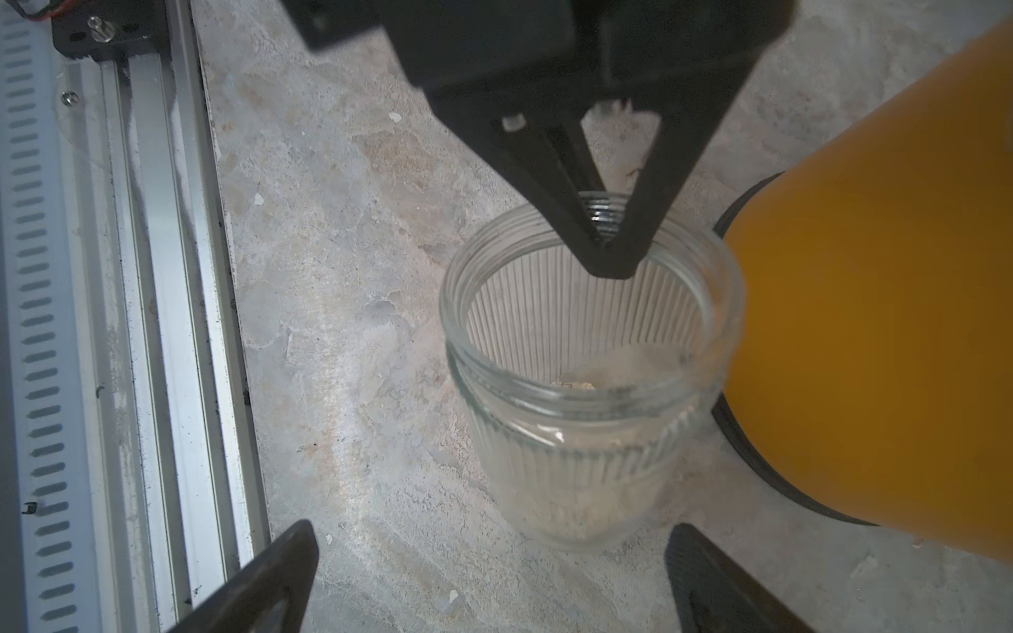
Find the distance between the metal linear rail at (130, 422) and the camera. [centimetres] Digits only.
22.3
